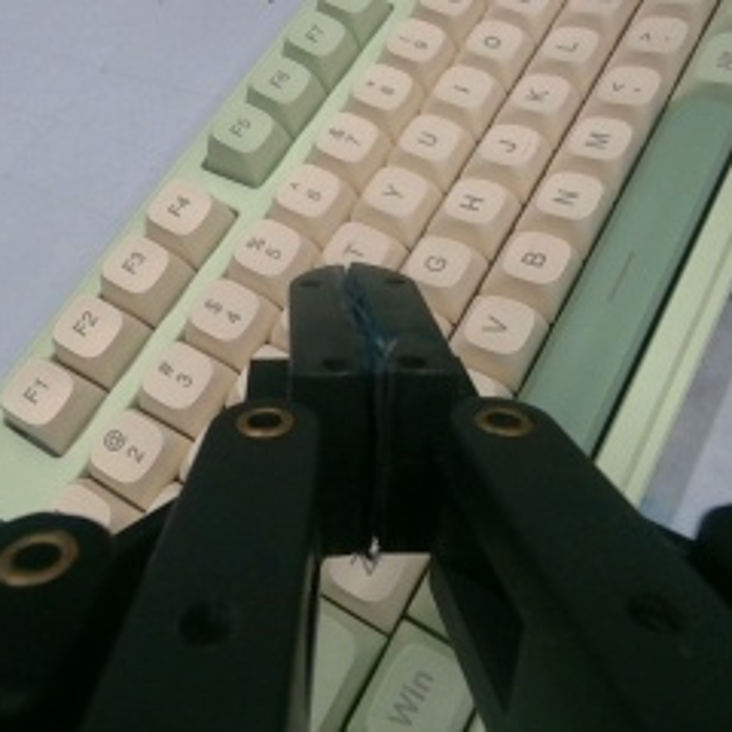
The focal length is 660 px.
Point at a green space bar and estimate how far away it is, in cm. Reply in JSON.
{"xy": [574, 388], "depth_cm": 13.3}
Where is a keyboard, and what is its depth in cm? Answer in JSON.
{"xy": [513, 147], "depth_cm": 16.1}
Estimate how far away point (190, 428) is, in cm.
14.6
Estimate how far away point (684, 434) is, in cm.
15.1
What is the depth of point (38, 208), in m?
0.237
